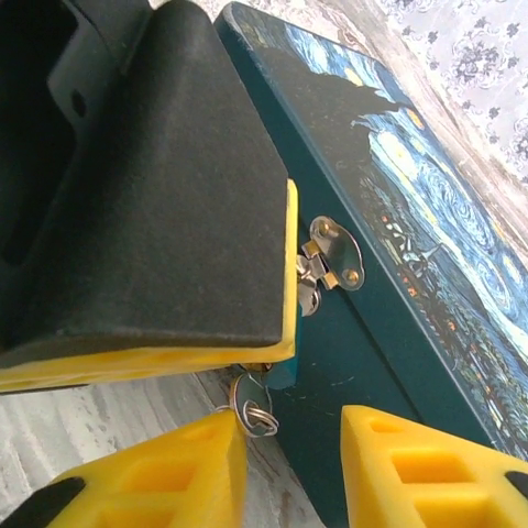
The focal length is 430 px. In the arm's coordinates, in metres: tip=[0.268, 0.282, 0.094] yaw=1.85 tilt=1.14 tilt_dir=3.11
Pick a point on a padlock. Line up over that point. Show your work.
Padlock: at (282, 372)
Where the gripper would land: (277, 435)
Offset right in the image ≈ -0.001 m
Offset up in the image ≈ 0.014 m
Image right, in the arm's axes = (cos(yaw), sin(yaw)) = (cos(1.85), sin(1.85)) = (-0.276, 0.961)
Image up, in the arm's axes = (-sin(yaw), cos(yaw)) = (-0.961, -0.276)
Move = offset right × image right + offset up × image up = -0.001 × (-0.276, 0.961) + 0.014 × (-0.961, -0.276) = (-0.013, -0.005) m
New position = tip + move = (0.268, 0.282) + (-0.013, -0.005) = (0.255, 0.277) m
Distance to move = √((-0.013)² + (-0.005)²) = 0.014 m
Lined up already (within 0.02 m)? 0.014 < 0.02, so yes
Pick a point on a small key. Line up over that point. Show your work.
Small key: at (250, 394)
Where the gripper would land: (277, 435)
Offset right in the image ≈ -0.009 m
Offset up in the image ≈ 0.008 m
Image right, in the arm's axes = (cos(yaw), sin(yaw)) = (cos(1.85), sin(1.85)) = (-0.276, 0.961)
Image up, in the arm's axes = (-sin(yaw), cos(yaw)) = (-0.961, -0.276)
Move = offset right × image right + offset up × image up = -0.009 × (-0.276, 0.961) + 0.008 × (-0.961, -0.276) = (-0.005, -0.011) m
New position = tip + move = (0.268, 0.282) + (-0.005, -0.011) = (0.263, 0.271) m
Distance to move = √((-0.005)² + (-0.011)²) = 0.012 m
Lined up already (within 0.02 m)? 0.012 < 0.02, so yes
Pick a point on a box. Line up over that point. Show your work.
Box: at (435, 264)
Where the gripper would land: (277, 435)
Offset right in the image ≈ 0.048 m
Offset up in the image ≈ 0.056 m
Image right, in the arm's axes = (cos(yaw), sin(yaw)) = (cos(1.85), sin(1.85)) = (-0.276, 0.961)
Image up, in the arm's axes = (-sin(yaw), cos(yaw)) = (-0.961, -0.276)
Move = offset right × image right + offset up × image up = 0.048 × (-0.276, 0.961) + 0.056 × (-0.961, -0.276) = (-0.067, 0.031) m
New position = tip + move = (0.268, 0.282) + (-0.067, 0.031) = (0.201, 0.313) m
Distance to move = √((-0.067)² + 0.031²) = 0.074 m
Lined up already (within 0.02 m)? 0.074 ≥ 0.02, so no
